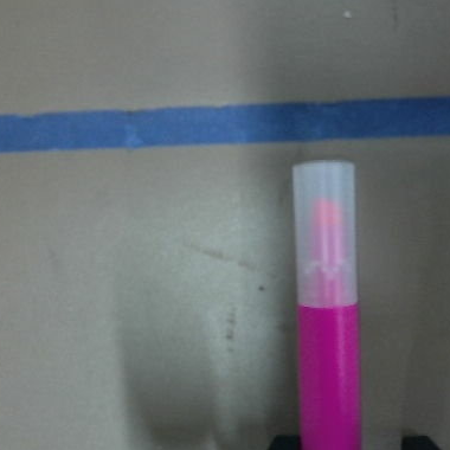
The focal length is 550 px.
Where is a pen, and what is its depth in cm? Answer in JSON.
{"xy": [323, 184], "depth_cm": 13.9}
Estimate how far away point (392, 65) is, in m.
0.144
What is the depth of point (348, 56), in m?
0.144
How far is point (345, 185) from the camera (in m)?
0.141
